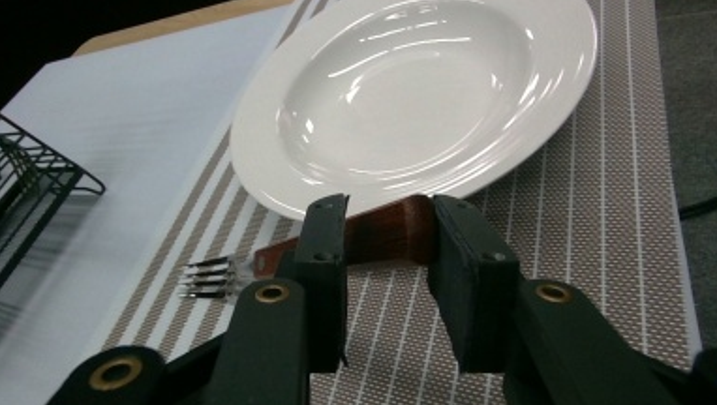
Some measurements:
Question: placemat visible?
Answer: yes

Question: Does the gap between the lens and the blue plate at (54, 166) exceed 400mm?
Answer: no blue plate visible

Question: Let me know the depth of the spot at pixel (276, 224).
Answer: about 250mm

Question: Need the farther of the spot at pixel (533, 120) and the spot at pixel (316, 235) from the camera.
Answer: the spot at pixel (533, 120)

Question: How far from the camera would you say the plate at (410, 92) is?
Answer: about 263mm

